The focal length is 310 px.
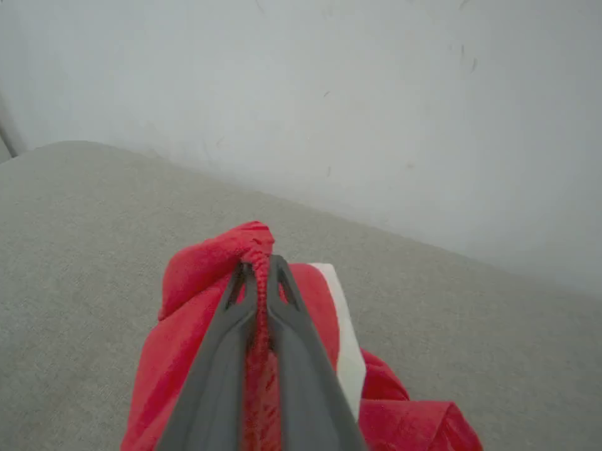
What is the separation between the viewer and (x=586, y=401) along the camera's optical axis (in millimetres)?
253

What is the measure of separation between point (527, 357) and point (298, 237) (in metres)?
0.224

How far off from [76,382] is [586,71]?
0.495 meters

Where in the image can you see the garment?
(190,319)

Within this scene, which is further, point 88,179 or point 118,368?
point 88,179

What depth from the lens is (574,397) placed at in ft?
0.834

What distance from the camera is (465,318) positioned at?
294 millimetres

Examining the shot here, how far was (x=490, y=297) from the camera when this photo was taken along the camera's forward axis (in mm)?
319

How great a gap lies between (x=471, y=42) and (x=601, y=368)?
0.313 metres

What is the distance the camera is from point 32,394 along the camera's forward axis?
0.648 feet

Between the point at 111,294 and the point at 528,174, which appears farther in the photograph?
the point at 528,174

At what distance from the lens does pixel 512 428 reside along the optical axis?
0.229 metres

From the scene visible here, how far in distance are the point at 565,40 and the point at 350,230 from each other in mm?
255

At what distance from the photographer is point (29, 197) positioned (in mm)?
341

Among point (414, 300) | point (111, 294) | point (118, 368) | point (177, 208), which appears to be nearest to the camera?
point (118, 368)

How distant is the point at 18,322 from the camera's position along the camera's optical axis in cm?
22.8

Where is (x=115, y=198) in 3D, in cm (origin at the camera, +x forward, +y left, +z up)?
(35.2, 22.7, 3.2)

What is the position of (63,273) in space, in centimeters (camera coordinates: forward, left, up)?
(26.5, 22.4, -4.6)
